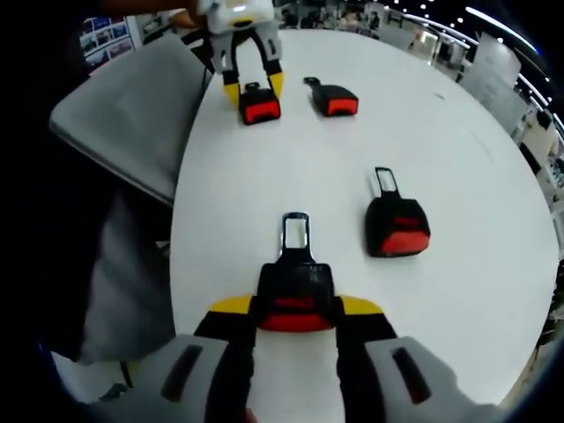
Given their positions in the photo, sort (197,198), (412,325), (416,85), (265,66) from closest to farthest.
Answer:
(412,325), (197,198), (265,66), (416,85)

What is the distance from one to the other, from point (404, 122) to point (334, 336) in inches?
11.76

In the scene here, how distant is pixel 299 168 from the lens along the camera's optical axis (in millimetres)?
182

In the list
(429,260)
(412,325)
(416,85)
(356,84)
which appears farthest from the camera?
(416,85)

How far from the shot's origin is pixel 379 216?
13.1 cm

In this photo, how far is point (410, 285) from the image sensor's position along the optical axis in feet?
0.404

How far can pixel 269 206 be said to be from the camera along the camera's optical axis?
163 millimetres

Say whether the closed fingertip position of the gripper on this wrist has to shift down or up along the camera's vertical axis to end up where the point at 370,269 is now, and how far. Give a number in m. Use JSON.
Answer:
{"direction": "up", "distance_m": 0.019}

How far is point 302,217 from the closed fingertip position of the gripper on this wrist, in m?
0.067

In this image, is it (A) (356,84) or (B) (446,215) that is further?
(A) (356,84)

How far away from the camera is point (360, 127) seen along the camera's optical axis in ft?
0.701

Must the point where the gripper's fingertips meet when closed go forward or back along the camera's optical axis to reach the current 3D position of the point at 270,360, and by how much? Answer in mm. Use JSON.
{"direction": "back", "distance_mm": 20}

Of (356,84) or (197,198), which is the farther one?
(356,84)

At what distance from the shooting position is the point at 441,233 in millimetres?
141

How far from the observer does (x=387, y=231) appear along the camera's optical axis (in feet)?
0.397

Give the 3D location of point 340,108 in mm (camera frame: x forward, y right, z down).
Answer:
(211, 69, -141)

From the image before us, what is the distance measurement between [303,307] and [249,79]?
41.1cm

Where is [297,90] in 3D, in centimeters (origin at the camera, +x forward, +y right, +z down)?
(26.9, 1.6, -21.6)

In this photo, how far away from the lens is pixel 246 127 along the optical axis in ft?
0.725

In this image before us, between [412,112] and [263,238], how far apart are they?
1.098 feet

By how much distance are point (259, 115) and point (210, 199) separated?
0.413 ft

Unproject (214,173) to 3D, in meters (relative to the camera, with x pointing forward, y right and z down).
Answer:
(0.186, -0.079, -0.046)

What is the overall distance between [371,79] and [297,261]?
42.4 centimetres

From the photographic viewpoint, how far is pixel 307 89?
10.66 inches

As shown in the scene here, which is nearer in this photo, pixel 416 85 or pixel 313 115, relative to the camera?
pixel 313 115

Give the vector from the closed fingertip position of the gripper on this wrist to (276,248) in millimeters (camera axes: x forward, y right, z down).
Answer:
(20, -13, -36)

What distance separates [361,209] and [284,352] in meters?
0.135
